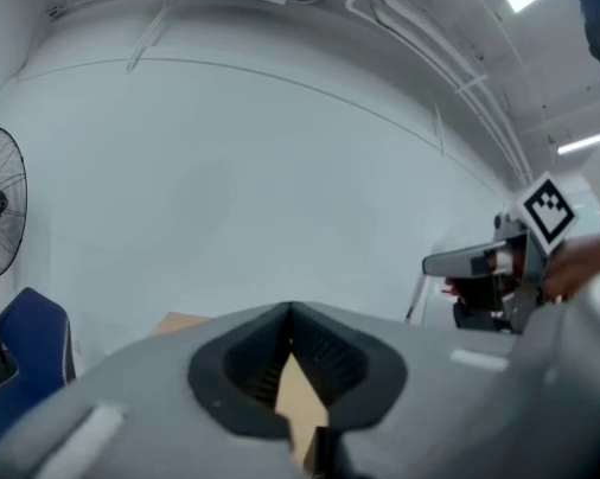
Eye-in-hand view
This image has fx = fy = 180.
farther from lens, the spot at x=235, y=294 or the spot at x=372, y=102:
spot at x=372, y=102
depth excess of the spot at x=320, y=104 over the spot at x=187, y=237 (meters):
0.222
deeper of the spot at x=402, y=113 and the spot at x=199, y=209:
spot at x=402, y=113
the spot at x=407, y=289 depth from viewpoint (meters):
1.170
